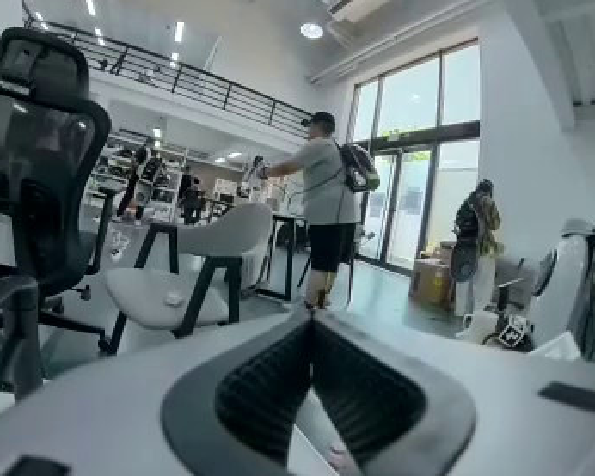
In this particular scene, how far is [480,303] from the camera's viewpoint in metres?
2.521

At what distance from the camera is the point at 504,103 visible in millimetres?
2646

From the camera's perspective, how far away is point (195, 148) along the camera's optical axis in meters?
5.931

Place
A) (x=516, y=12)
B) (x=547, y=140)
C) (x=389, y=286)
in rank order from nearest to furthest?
(x=516, y=12) < (x=547, y=140) < (x=389, y=286)

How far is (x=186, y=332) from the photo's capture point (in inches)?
26.59

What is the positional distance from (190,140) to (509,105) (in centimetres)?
633.4

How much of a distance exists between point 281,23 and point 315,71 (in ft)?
5.262

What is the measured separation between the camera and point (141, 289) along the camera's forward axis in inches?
30.68

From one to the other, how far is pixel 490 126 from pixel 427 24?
236.7 cm

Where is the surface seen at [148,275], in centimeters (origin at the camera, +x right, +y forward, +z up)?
(-55.0, 91.7, -15.5)

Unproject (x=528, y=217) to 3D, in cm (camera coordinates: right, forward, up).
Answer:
(278.6, 249.7, 12.9)

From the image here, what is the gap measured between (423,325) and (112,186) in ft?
8.636

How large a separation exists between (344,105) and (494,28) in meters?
3.789

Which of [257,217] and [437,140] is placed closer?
[257,217]

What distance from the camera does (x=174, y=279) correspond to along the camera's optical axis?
0.983 m

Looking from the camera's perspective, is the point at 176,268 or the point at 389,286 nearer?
the point at 176,268

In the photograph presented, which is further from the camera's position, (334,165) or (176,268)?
(334,165)

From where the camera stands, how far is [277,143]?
19.805 feet

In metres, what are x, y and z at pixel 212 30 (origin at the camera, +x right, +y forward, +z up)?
(-2.043, 4.599, 4.637)

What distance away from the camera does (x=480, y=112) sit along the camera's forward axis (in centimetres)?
297.8

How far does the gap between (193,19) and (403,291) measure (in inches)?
268.46

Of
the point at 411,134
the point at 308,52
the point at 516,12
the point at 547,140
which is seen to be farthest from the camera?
the point at 308,52

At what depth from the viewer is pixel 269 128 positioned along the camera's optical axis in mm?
5840
